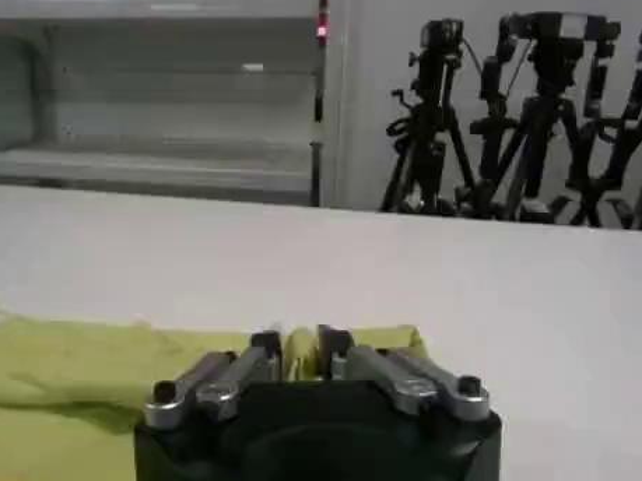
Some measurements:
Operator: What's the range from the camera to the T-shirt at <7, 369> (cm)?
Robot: about 24.3 centimetres
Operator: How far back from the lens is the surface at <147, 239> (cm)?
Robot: about 45.6 centimetres
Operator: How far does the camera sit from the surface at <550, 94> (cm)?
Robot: about 108.2 centimetres
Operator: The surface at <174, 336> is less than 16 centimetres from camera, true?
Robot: no
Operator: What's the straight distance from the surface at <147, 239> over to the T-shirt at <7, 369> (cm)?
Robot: about 22.4 centimetres
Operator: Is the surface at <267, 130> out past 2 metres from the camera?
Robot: no
